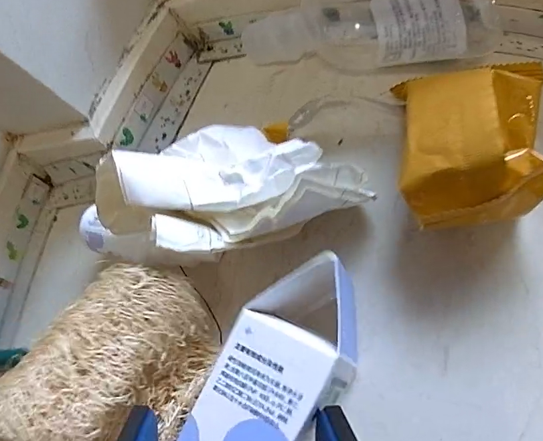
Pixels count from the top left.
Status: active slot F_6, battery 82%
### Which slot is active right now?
F_6

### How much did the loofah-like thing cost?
Can't tell from the photo.

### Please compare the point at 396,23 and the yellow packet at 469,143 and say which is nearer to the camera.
the yellow packet

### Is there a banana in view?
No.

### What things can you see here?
A clear bottle, a gold packet, crumpled paper, a white and blue box, and a fibrous tan roll.

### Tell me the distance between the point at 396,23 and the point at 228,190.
12.7cm

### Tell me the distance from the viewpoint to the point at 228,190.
14.4cm

